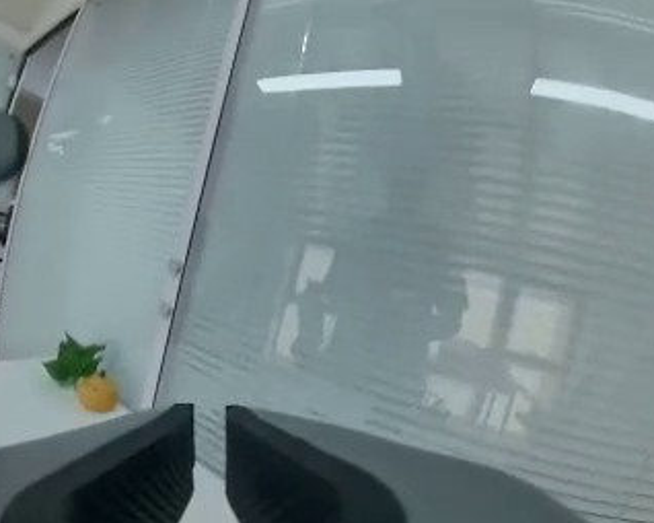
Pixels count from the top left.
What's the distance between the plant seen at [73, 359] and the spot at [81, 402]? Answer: Straight line: 126 mm.
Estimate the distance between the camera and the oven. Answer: I don't see an oven.
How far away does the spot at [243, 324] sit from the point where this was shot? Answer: 595 mm.
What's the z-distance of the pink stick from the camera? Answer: No pink stick in view, so I can't say.
